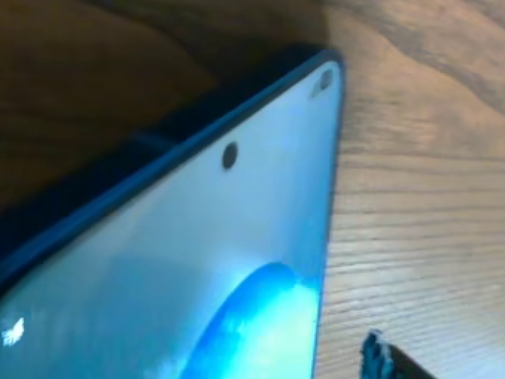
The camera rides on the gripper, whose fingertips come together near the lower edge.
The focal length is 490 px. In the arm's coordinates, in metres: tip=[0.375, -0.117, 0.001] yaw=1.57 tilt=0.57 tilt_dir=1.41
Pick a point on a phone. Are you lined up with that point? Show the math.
Phone: at (103, 331)
Going straight down, the gripper lands at: (231, 368)
Offset right in the picture ≈ -0.024 m
Offset up in the picture ≈ 0.025 m
Picture right, in the arm's axes = (cos(yaw), sin(yaw)) = (cos(1.57), sin(1.57)) = (0.001, 1.000)
Picture up, in the arm's axes = (-sin(yaw), cos(yaw)) = (-1.000, 0.001)
Move = offset right × picture right + offset up × picture up = -0.024 × (0.001, 1.000) + 0.025 × (-1.000, 0.001) = (-0.025, -0.024) m
Target = tip + move = (0.375, -0.117) + (-0.025, -0.024) = (0.350, -0.141) m
Distance to move = √((-0.025)² + (-0.024)²) = 0.035 m
Lined up (within 0.02 m)? 0.035 ≥ 0.02, so no
